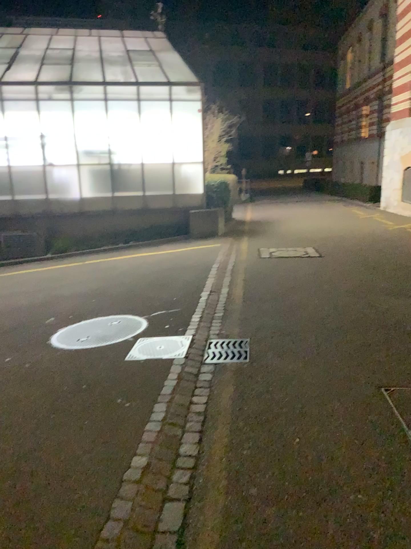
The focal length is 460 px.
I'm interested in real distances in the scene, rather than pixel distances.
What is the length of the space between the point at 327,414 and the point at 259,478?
77 cm

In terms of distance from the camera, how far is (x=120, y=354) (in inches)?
157

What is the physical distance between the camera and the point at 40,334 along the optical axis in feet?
15.6

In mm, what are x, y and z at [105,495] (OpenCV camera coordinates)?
(-474, 1077, 2172)

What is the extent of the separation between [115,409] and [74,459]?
1.76 ft

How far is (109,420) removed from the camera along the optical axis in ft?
9.35

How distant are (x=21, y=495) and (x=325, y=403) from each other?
185 cm

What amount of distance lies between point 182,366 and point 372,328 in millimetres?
1922

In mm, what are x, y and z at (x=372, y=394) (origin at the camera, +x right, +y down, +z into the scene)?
(1119, 839, 3045)

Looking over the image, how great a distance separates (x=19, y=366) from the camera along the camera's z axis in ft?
12.8

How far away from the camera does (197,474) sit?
92.2 inches

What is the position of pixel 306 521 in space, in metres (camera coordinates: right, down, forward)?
(0.44, 1.10, 1.99)

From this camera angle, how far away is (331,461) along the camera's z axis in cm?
239

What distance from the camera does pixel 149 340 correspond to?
13.9 feet

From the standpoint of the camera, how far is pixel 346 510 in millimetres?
2041

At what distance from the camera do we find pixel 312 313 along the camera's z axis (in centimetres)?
480

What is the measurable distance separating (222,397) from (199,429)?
420 mm
